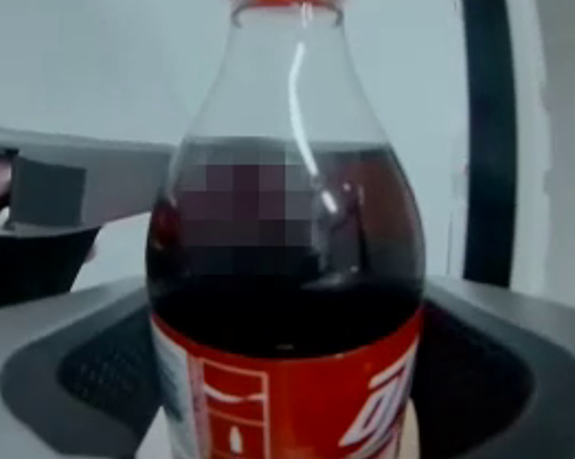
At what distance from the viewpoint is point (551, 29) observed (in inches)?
8.54

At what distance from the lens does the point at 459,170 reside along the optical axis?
5.220ft

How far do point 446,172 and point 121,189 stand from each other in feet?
5.49

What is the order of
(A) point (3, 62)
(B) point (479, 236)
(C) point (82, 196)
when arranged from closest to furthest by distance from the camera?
1. (C) point (82, 196)
2. (B) point (479, 236)
3. (A) point (3, 62)

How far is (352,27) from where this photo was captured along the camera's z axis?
28.58 inches

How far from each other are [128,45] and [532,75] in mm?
424

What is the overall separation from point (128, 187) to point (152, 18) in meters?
0.37

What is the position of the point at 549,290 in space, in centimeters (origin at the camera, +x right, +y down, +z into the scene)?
(23.9, 7.3, 27.5)

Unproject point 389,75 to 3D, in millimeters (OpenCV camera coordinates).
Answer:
(328, -463, 929)

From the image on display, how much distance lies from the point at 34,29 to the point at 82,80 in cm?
8.1

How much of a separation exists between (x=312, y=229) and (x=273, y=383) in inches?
1.48

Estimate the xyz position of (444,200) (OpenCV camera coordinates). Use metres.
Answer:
(0.767, -0.108, 1.563)

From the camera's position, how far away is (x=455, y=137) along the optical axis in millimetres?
1609

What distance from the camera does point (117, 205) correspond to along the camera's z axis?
0.389ft

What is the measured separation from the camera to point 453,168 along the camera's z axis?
160.6 cm

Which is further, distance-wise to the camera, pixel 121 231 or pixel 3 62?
pixel 121 231

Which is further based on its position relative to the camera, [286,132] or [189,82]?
[189,82]

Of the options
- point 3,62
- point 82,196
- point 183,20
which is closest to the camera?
point 82,196

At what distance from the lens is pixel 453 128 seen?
1.59 metres

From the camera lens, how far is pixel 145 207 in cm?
12.9

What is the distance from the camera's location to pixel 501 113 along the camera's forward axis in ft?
0.39

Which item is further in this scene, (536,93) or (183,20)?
(183,20)
